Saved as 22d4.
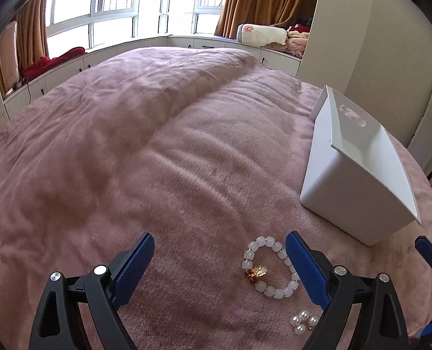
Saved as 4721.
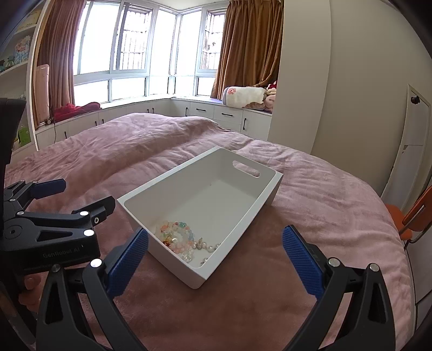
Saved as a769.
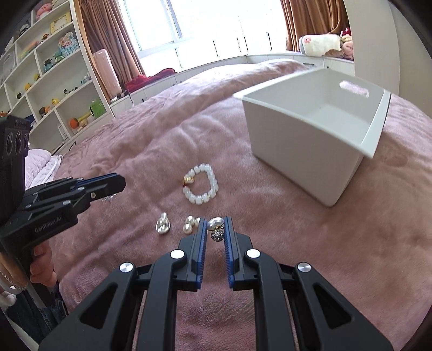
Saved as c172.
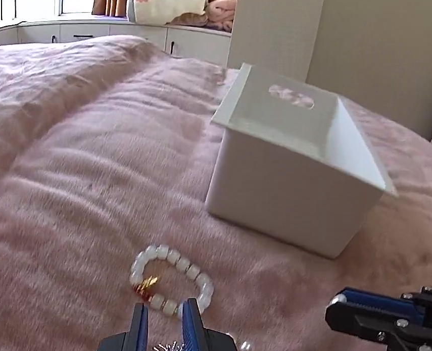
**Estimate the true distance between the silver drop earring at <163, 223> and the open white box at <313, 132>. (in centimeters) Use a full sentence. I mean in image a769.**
Between the silver drop earring at <163, 223> and the open white box at <313, 132>, the distance is 20.4 cm.

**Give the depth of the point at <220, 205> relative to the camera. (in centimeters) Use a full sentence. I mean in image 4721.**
The point at <220, 205> appears at a camera distance of 39.2 cm.

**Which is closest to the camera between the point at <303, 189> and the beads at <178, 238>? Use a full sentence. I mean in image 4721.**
Of the beads at <178, 238> and the point at <303, 189>, the one nearer the lens is the beads at <178, 238>.

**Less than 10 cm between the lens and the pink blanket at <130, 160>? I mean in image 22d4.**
no

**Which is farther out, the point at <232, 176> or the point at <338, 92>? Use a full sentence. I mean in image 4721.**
Between the point at <232, 176> and the point at <338, 92>, the more distant from the lens is the point at <338, 92>.

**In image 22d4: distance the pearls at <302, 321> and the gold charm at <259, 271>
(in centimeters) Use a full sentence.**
The direct distance between the pearls at <302, 321> and the gold charm at <259, 271> works out to 7.9 cm.

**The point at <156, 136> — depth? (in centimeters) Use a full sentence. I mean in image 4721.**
The image puts the point at <156, 136> at a depth of 60.0 cm.

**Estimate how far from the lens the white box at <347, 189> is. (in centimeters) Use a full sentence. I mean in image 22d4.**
The depth of the white box at <347, 189> is 15.5 cm.

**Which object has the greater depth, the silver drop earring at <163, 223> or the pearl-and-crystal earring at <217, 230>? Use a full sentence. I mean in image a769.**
Of the pair the silver drop earring at <163, 223> and the pearl-and-crystal earring at <217, 230>, the one farther out is the silver drop earring.

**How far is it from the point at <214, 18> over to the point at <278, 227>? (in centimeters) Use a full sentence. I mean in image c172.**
The point at <214, 18> and the point at <278, 227> are 163.0 cm apart.

